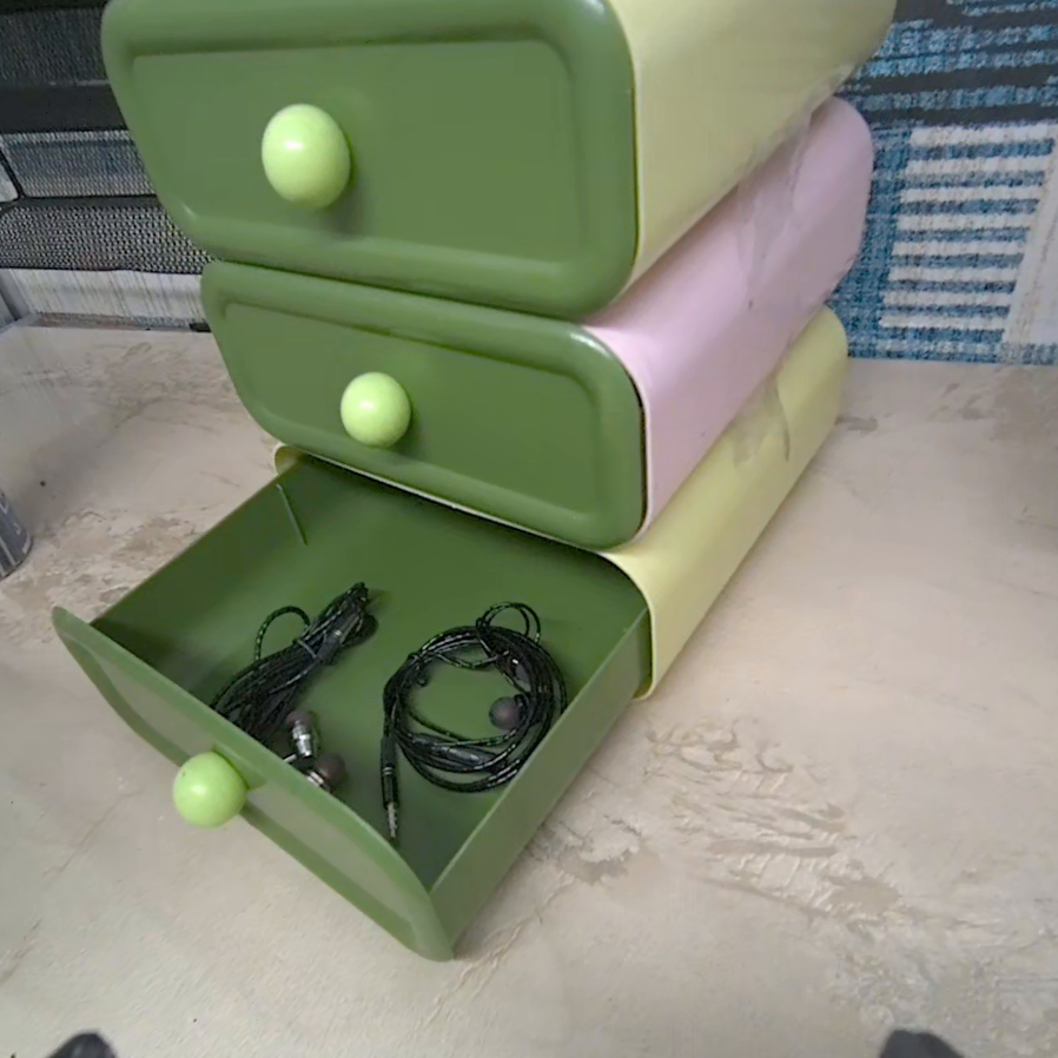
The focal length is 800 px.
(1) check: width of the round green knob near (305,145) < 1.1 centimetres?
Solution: No.
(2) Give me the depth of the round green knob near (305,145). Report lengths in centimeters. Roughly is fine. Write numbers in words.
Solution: Twenty-two centimetres.
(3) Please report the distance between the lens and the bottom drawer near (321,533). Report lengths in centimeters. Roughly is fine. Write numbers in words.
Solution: Forty-one centimetres.
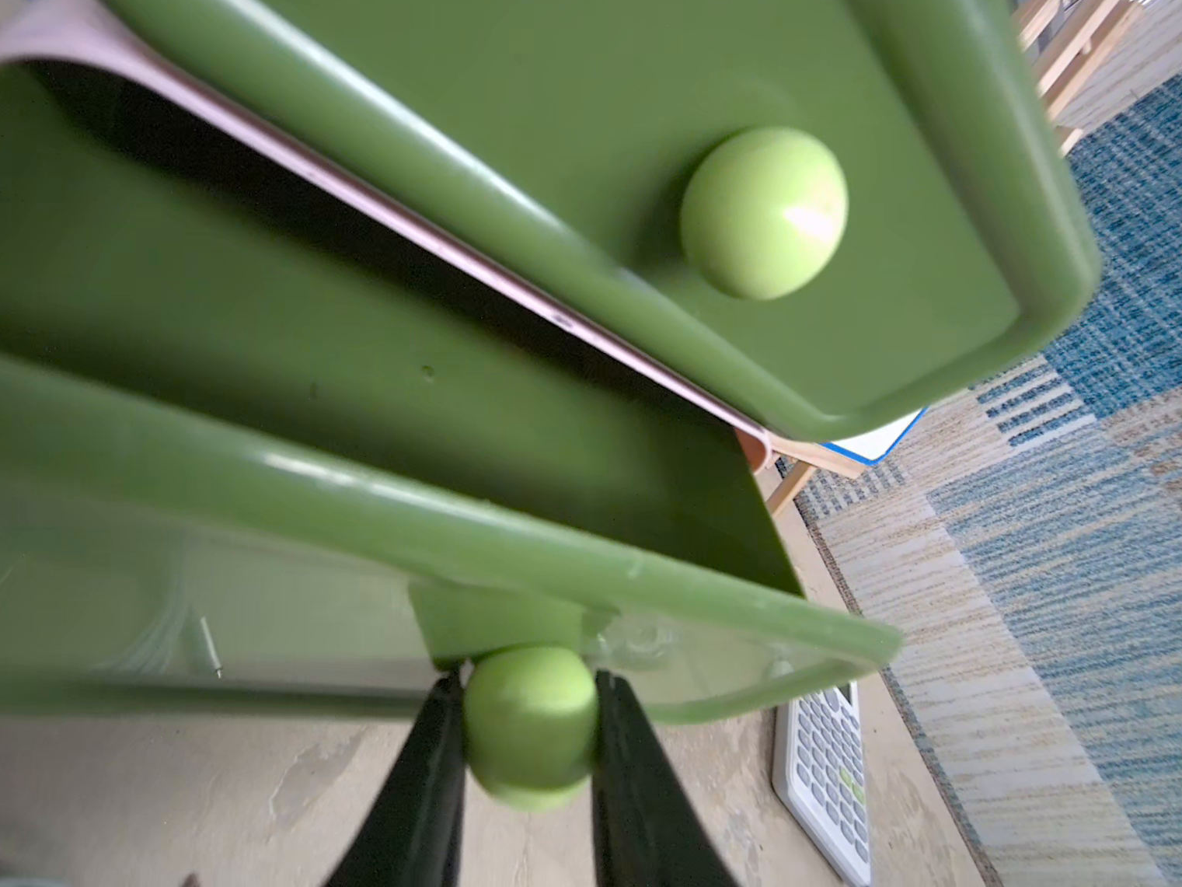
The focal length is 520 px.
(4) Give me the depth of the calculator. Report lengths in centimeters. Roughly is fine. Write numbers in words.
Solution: Thirty-four centimetres.
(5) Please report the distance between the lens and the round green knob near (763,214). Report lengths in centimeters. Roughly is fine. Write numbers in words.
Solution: Seven centimetres.
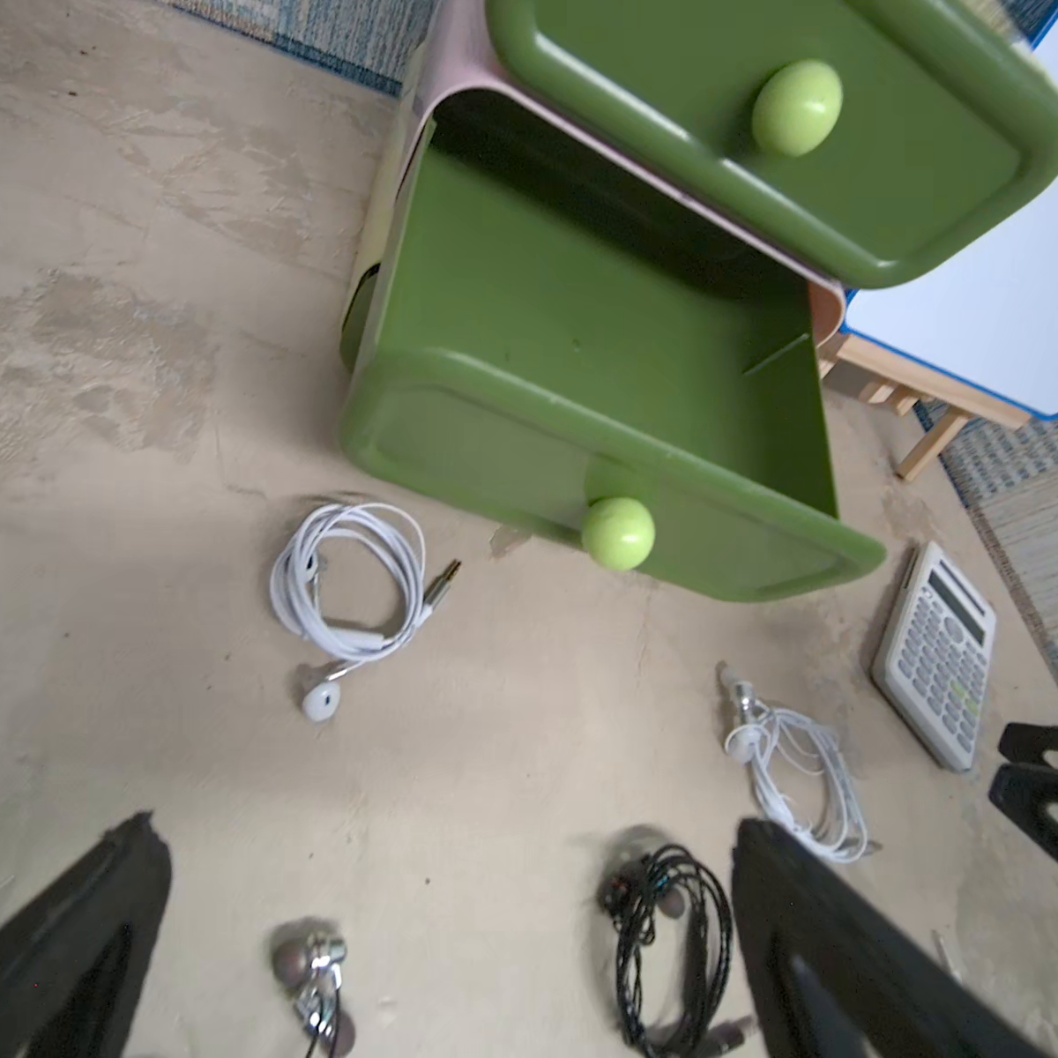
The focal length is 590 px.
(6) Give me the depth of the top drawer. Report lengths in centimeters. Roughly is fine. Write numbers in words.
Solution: Eighteen centimetres.
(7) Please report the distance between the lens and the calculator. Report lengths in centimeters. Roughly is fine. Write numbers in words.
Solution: Forty-two centimetres.
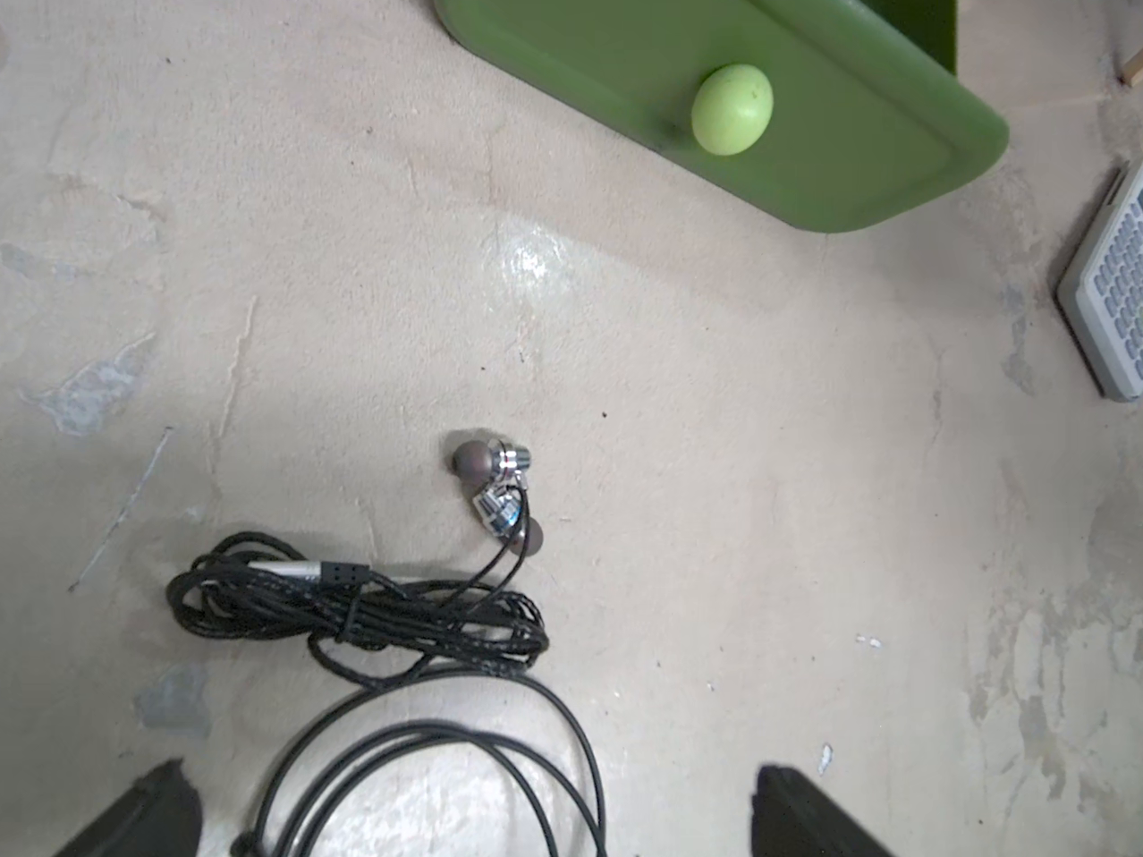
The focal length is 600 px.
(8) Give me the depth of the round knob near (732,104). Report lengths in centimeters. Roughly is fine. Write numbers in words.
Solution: Eighteen centimetres.
